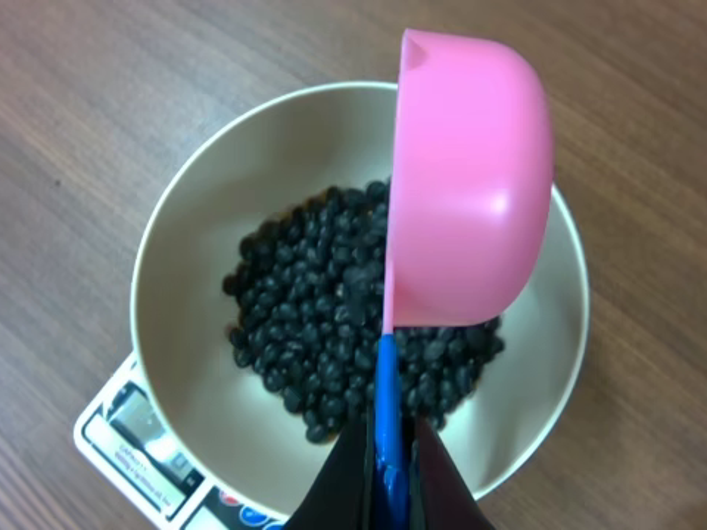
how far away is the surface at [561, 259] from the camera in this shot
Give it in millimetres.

181 mm

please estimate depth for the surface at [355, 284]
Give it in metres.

0.215 m

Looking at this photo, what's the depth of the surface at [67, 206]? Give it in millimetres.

307 mm

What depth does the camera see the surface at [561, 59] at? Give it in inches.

12.1 in

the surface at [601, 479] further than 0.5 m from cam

no

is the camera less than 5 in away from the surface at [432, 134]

yes

